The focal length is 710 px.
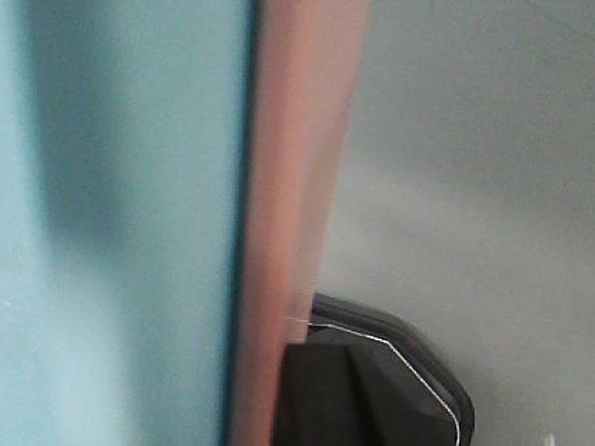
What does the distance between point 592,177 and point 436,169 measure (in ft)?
0.63

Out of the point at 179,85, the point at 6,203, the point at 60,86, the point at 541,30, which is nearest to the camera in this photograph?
the point at 179,85

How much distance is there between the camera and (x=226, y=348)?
9.5cm

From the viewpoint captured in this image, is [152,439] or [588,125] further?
[588,125]

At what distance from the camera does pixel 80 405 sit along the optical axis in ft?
0.56

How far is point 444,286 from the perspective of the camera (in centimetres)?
97.8

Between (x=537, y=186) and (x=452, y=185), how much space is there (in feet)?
0.34

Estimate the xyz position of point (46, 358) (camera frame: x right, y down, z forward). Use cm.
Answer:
(-7.0, 3.8, 19.4)

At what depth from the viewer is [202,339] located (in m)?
0.09

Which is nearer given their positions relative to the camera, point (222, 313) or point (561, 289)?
point (222, 313)

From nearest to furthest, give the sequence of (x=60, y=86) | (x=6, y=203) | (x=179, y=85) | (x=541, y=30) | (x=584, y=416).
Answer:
(x=179, y=85) → (x=60, y=86) → (x=6, y=203) → (x=541, y=30) → (x=584, y=416)

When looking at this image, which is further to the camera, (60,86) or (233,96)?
(60,86)

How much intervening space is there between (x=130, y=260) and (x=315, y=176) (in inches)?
1.46

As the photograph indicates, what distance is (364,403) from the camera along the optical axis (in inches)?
4.01

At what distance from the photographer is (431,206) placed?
3.198 feet

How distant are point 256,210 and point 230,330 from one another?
17mm

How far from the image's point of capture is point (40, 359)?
0.19 metres

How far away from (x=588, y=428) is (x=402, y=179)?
2.244 ft

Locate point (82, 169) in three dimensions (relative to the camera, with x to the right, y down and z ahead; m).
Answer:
(-0.037, -0.009, 0.118)

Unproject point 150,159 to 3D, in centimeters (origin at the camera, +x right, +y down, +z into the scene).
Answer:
(-1.8, -0.8, 8.4)

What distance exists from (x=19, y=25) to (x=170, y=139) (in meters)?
0.08

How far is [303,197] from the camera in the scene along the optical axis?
104mm

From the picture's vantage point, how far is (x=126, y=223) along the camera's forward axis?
0.09 m
